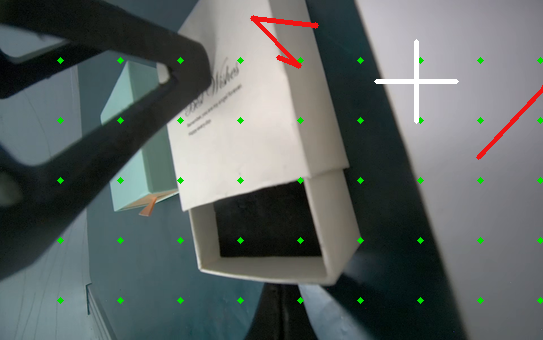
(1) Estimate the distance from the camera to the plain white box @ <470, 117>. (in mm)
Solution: 60mm, roughly.
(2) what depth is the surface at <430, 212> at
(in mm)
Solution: It's 69mm away.
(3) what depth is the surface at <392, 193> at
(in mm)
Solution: Roughly 77mm.
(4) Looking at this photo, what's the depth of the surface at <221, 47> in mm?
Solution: 75mm.
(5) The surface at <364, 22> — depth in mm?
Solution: It's about 77mm away.
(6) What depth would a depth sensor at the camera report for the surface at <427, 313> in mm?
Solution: I'd say 72mm.
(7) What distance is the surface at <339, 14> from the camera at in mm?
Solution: 83mm, roughly.
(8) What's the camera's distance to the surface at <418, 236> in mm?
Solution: It's roughly 72mm from the lens.
